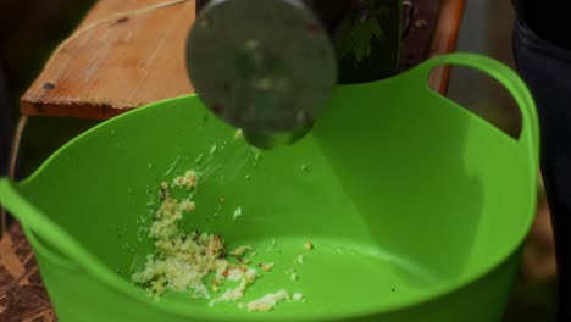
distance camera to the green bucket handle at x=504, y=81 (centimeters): 99.7
